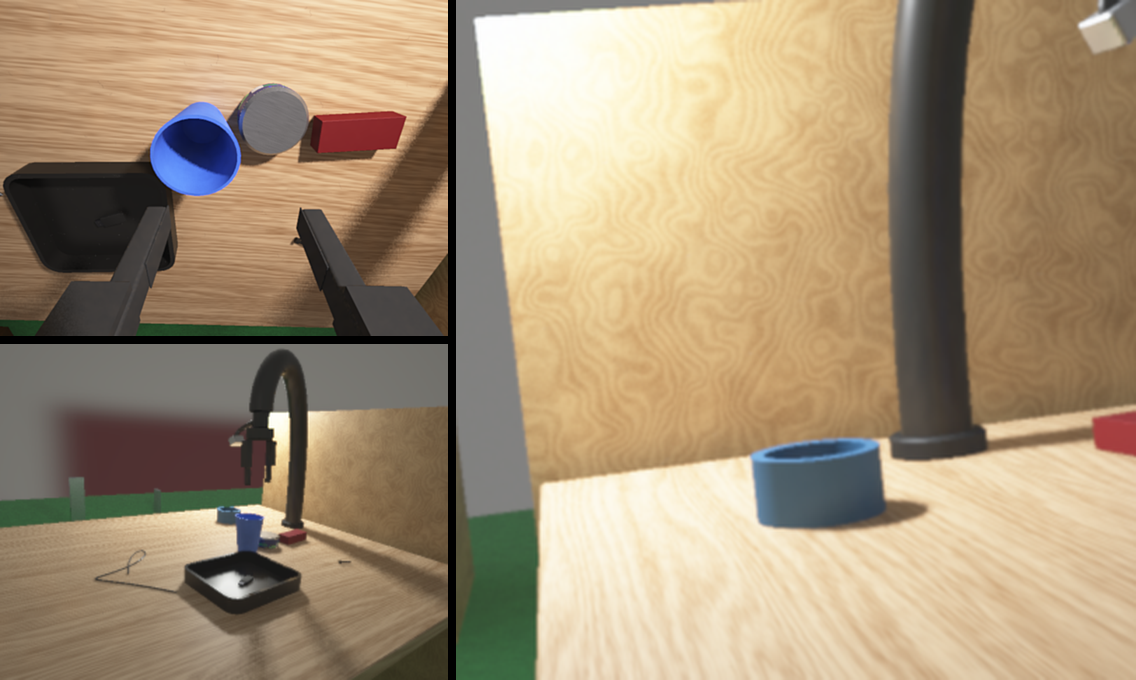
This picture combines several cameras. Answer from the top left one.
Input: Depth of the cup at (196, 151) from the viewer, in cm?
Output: 30.2 centimetres
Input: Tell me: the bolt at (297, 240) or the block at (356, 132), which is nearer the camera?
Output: the block
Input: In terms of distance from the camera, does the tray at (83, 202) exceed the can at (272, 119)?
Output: yes
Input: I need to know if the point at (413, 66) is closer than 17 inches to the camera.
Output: yes
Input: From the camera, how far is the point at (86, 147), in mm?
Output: 324 millimetres
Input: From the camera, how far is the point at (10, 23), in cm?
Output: 25.4 centimetres
